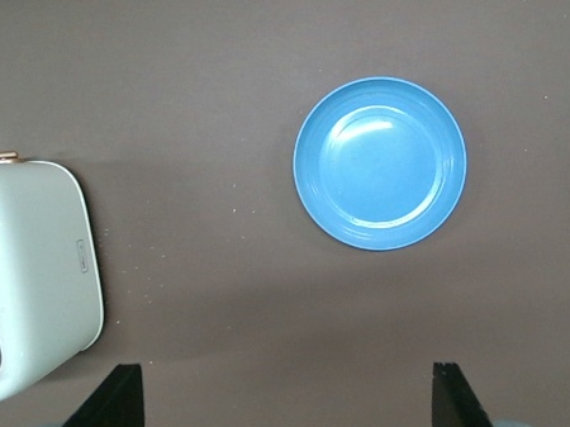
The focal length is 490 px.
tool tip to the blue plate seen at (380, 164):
43.3 centimeters
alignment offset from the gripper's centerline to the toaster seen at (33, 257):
26.7 centimeters to the left, 3.2 centimeters down
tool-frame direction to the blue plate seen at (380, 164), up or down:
up
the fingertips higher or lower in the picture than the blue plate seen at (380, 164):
lower
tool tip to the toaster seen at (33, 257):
40.5 centimeters
